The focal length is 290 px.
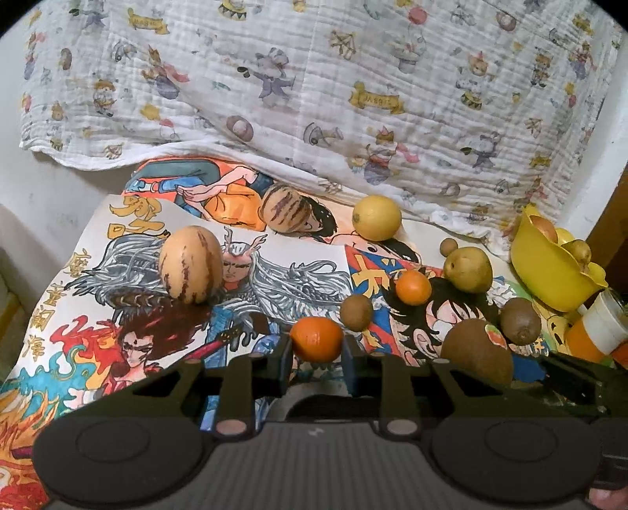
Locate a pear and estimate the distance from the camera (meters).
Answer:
(467,269), 0.298 meters

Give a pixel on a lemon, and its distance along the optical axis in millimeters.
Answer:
(376, 218), 323 millimeters

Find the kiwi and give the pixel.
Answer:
(477, 351)

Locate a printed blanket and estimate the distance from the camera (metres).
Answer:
(314, 98), 0.292 metres

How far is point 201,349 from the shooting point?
0.171 m

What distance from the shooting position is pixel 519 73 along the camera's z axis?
260 millimetres

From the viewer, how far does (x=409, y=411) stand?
6.5 cm

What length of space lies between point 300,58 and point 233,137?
0.130 meters

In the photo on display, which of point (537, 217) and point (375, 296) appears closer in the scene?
point (375, 296)

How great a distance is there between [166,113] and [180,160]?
7.8 centimetres

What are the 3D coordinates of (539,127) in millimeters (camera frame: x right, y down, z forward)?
(349, -226, 310)

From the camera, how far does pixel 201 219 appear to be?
280 mm

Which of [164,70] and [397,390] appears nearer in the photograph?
[397,390]

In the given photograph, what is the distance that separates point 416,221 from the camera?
0.422m

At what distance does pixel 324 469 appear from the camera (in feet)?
0.151

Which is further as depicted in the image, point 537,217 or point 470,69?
point 537,217

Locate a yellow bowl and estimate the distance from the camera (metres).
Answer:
(550,271), 0.326 metres

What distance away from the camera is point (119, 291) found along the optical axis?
176 millimetres

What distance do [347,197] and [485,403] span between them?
0.338 metres

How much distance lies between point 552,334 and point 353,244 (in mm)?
337

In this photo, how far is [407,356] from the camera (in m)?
0.229

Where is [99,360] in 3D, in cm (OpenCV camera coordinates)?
(-13.3, 5.4, 13.5)
